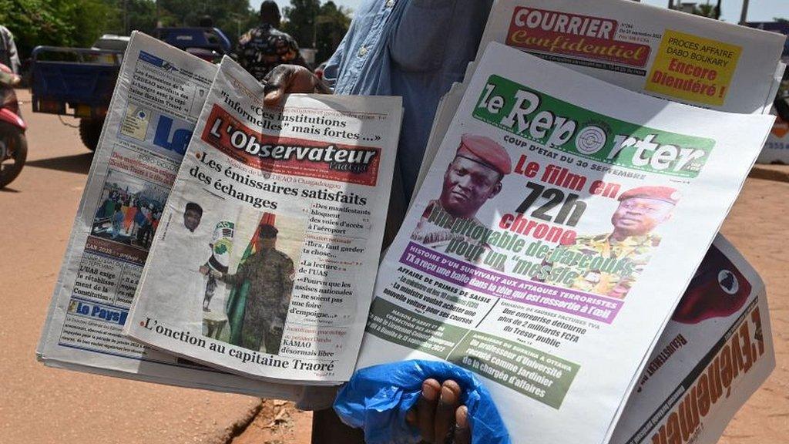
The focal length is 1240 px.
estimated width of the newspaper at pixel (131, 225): 0.30 m
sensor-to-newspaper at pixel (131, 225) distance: 1.32 m
